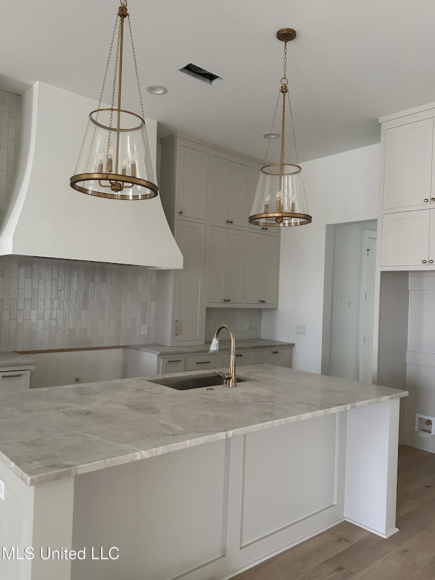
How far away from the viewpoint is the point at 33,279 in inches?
156

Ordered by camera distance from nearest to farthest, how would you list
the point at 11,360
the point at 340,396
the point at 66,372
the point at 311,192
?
the point at 340,396 < the point at 11,360 < the point at 66,372 < the point at 311,192

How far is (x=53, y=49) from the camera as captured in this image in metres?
3.06

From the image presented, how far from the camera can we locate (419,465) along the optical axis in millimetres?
3984

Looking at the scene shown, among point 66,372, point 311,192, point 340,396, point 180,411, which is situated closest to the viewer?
point 180,411

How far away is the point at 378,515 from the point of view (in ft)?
9.04

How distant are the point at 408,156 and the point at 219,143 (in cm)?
191

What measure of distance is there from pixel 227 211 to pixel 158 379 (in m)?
2.69

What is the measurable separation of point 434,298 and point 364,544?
2.61 m

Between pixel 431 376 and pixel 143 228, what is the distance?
9.98ft

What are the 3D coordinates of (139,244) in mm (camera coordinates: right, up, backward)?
(-665, 389, -3969)

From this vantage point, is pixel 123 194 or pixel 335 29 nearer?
pixel 123 194

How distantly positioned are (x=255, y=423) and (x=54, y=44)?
2.68 m

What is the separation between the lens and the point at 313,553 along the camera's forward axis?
251 centimetres

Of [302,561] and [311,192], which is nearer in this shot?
[302,561]

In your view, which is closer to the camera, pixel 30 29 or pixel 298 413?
pixel 298 413

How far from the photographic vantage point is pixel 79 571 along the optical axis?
1800 millimetres

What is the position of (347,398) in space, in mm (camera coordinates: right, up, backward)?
(691, -574, -2465)

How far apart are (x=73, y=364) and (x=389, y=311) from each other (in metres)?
2.95

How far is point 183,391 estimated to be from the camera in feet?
8.11

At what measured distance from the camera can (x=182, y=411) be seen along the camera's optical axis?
207 centimetres

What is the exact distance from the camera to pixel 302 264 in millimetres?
5410

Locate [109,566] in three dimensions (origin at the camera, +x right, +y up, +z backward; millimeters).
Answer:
(-440, -1122, -1883)
